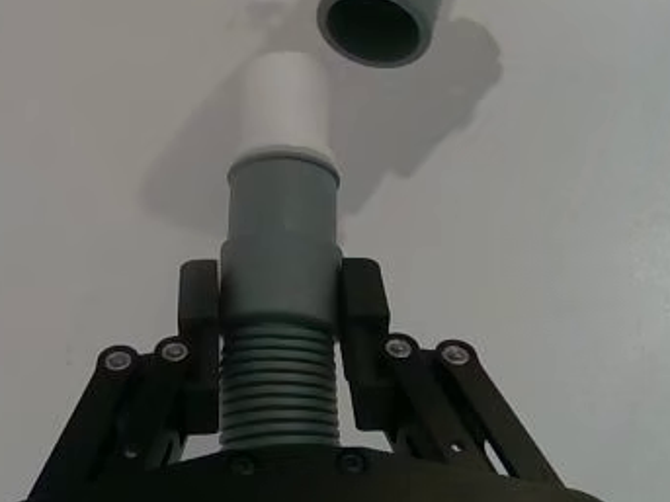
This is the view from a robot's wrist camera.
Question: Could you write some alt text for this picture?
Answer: A black gripper holds a gray ribbed hose with a white end, near the open end of a gray tube.

Question: From where the camera sits, does the short white stub located at (278,106) lie nearer than the point at (473,420)? Write 1 for yes and 0 for no.
Answer: 0

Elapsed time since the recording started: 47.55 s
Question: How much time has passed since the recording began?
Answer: 47.55 s

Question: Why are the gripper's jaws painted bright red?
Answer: The gripper's jaws are actually black, not red.

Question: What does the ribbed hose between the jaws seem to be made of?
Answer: Probably flexible plastic

Question: Which one is farther, camera-wise: the point at (122,430) or the point at (127,88)?
Answer: point at (127,88)

